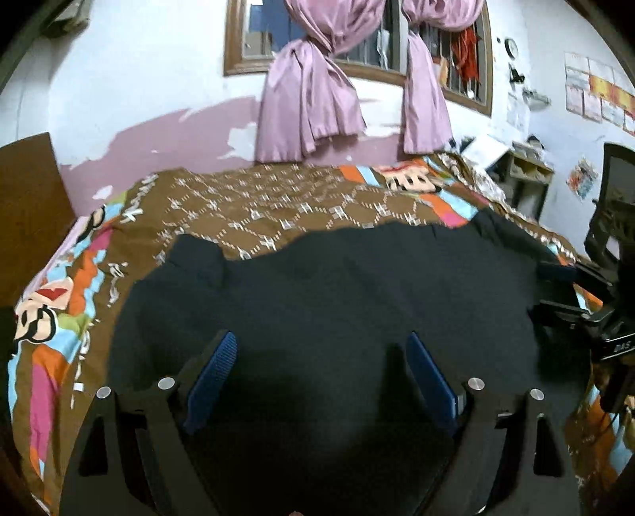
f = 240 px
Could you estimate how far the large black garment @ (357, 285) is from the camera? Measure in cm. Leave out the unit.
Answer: 18.1
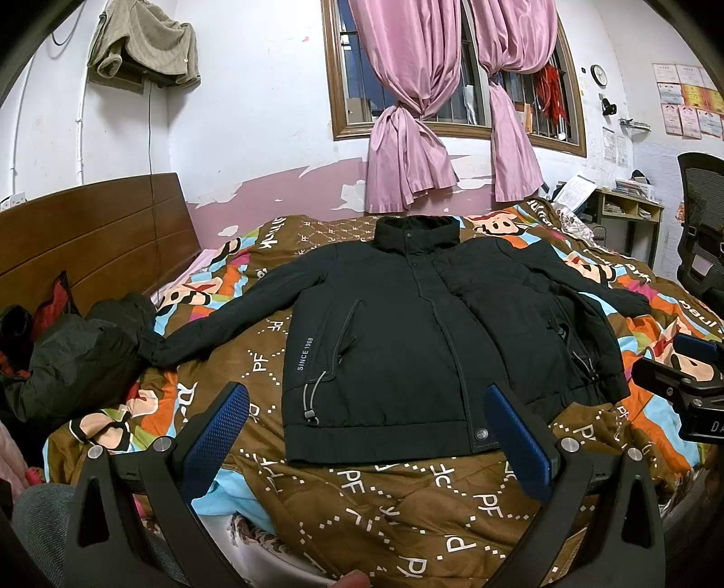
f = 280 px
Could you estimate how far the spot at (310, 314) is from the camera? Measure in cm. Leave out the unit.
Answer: 43.1
